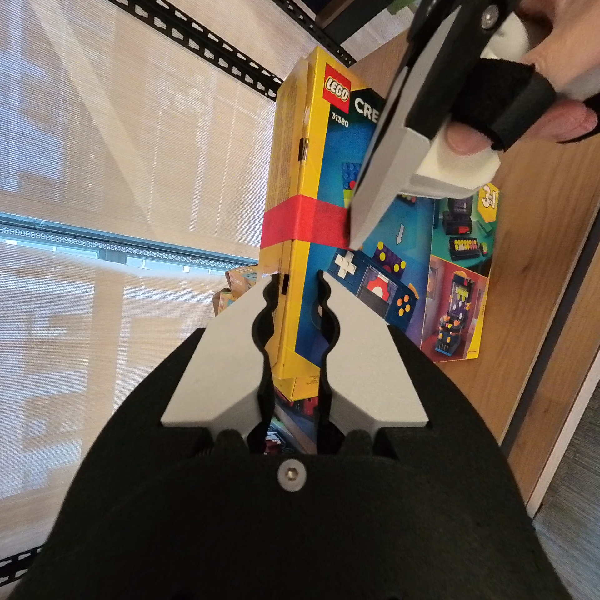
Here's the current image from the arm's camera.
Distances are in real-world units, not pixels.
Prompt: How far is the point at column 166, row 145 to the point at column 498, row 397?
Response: 0.708 meters

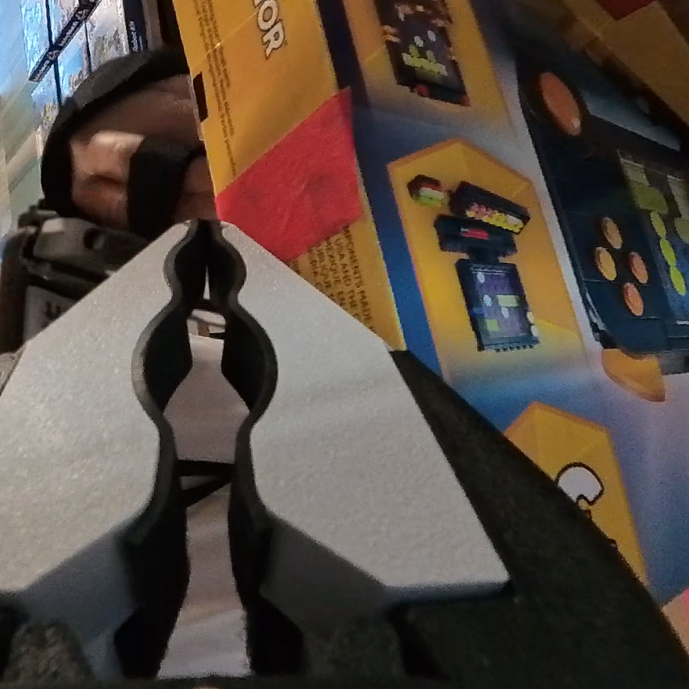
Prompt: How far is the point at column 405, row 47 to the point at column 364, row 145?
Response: 0.035 meters

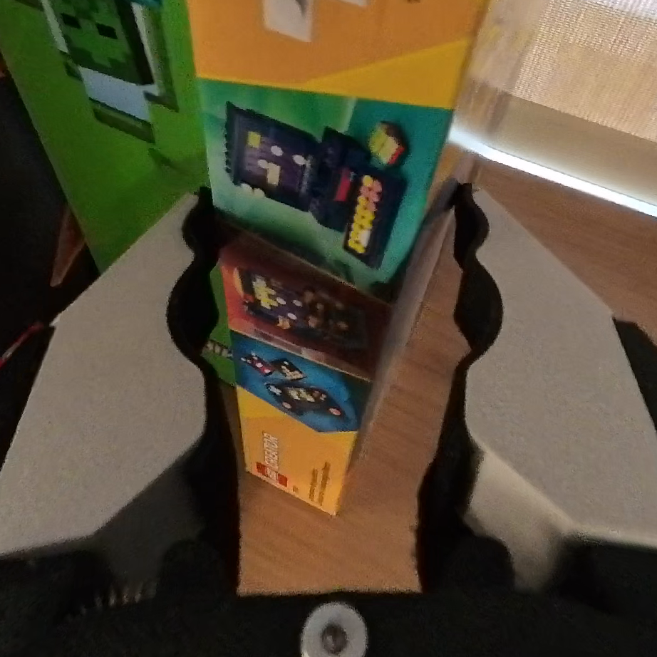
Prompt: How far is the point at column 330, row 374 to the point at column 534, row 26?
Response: 0.287 meters

